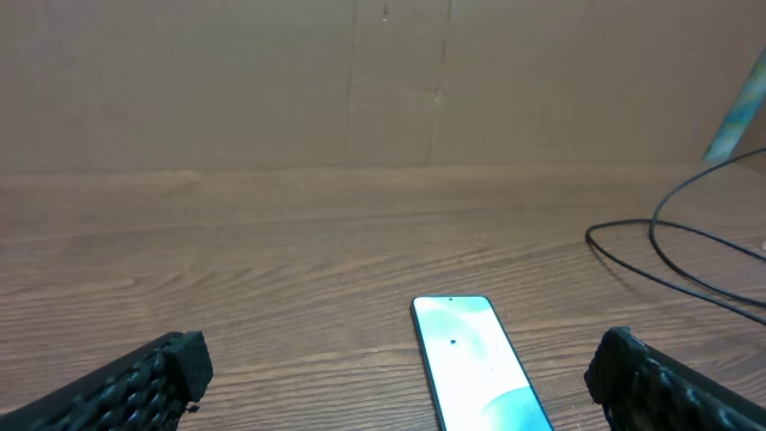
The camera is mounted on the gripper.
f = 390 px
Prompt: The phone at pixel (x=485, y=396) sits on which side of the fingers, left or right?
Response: right

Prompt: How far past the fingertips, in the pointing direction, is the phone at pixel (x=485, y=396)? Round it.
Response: 12cm

